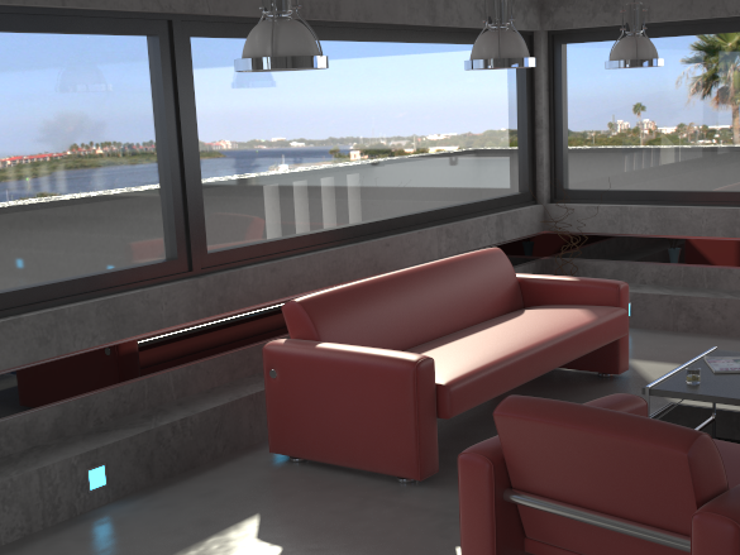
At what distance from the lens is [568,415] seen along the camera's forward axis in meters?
3.76

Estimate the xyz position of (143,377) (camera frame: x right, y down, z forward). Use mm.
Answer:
(-1257, 557, 6273)

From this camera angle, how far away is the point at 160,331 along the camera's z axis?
6.36 m

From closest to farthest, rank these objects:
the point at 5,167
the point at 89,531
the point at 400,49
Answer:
1. the point at 89,531
2. the point at 5,167
3. the point at 400,49

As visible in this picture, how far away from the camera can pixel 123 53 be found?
624 centimetres

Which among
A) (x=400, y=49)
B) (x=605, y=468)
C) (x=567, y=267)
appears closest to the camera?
(x=605, y=468)

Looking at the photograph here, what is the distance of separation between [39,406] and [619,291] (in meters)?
3.80

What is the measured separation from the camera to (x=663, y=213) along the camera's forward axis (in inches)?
366

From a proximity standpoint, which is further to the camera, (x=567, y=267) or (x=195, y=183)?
(x=567, y=267)

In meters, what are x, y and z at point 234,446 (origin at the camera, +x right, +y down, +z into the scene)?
(-0.77, 0.97, 6.42)

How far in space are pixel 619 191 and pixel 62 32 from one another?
5.33m

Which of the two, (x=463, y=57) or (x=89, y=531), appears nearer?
(x=89, y=531)

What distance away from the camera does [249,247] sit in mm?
7044

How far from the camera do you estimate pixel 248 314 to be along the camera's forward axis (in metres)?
6.93

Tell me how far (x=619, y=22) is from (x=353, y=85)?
2.69 metres

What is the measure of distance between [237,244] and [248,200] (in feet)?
0.96

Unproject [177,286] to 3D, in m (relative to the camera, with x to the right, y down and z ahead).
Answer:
(-1.09, 0.05, 6.44)

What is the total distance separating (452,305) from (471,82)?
2644 millimetres

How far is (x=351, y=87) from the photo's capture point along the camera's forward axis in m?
7.87

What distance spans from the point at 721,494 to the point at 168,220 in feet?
12.9

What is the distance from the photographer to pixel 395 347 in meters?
6.63

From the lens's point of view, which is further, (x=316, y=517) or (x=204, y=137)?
(x=204, y=137)

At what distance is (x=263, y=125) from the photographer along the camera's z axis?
7.17 metres
